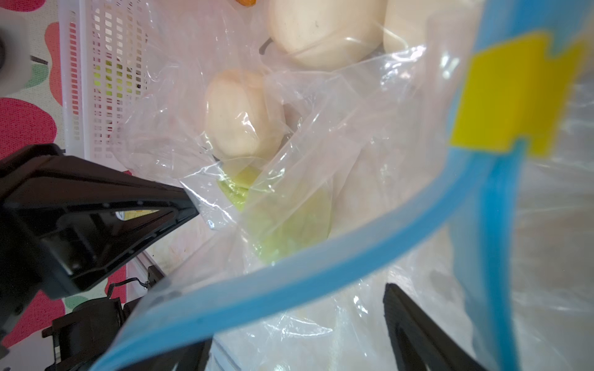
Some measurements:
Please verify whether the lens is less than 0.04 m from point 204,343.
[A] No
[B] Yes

[A] No

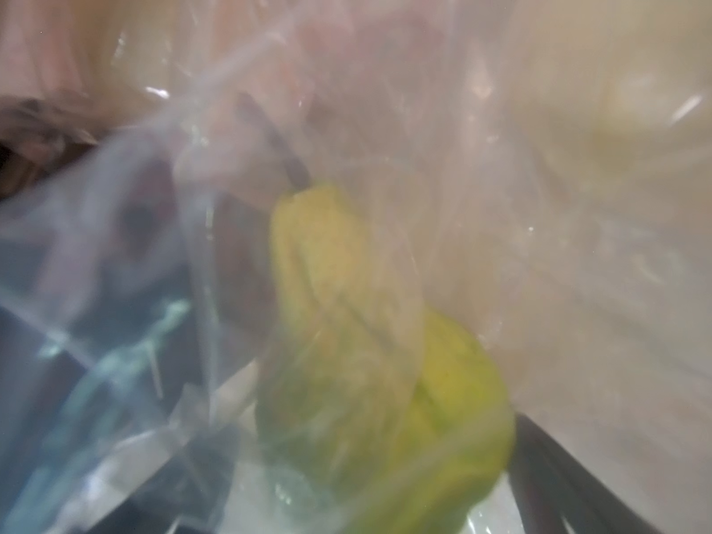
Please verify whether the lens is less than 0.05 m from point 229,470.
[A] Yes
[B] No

[B] No

